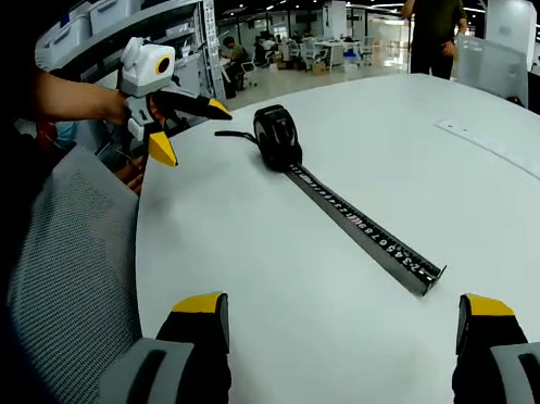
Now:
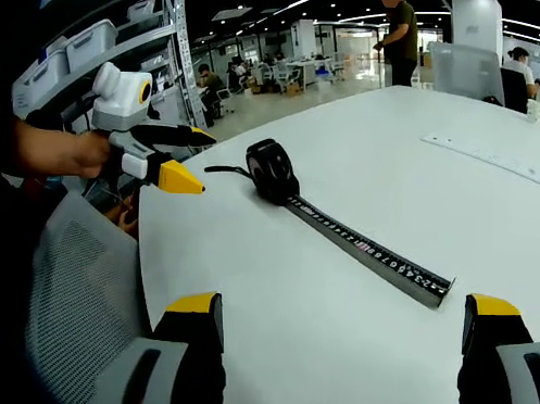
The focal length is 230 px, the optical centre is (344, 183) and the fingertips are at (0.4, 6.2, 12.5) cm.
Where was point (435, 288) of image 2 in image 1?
[424, 274]
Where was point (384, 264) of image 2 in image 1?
[373, 241]
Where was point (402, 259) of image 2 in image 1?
[393, 238]
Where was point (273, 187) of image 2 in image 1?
[275, 152]
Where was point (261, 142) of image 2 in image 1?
[269, 107]
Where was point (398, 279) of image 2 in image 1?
[386, 259]
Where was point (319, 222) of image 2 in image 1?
[316, 191]
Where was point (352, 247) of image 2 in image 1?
[344, 219]
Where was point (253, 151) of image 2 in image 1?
[260, 115]
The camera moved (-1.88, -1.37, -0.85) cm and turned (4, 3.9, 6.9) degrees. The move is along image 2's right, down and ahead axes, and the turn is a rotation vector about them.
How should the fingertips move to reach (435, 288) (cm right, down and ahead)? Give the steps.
In image 1: (424, 274)
Lens distortion: too large to triangulate
Depth: about 18.2 cm
Right of the camera: about 8.3 cm
Down from the camera: about 9.6 cm
From the fingertips = (right, down, depth) - fingertips = (8.3, 9.6, 18.2) - (0.4, 6.2, 12.5) = (7.9, 3.4, 5.7) cm
Between the fingers? no
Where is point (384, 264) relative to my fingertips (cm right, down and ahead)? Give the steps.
In image 1: (373, 241)
Lens distortion: small
Without the rotation = (373, 241) rotated by (-4, -3.9, -6.9) degrees = (365, 255)
Disparity in x = 365 - 384 = -19 px
Pixels from centre = 365 - 344 = 21 px
Depth = (focal length * move right - pixels from centre * move ahead) / disparity = (230 * (-1.88) - 21 * (-0.85)) / (-19) = (-432.4 - (-17.85)) / (-19) = -414.55 / (-19) = 21.8 cm
Right of the camera: about 4.0 cm
Down from the camera: about 8.1 cm
From the fingertips = (right, down, depth) - fingertips = (4.0, 8.1, 21.8) - (0.4, 6.2, 12.5) = (3.6, 1.9, 9.3) cm
Between the fingers? no
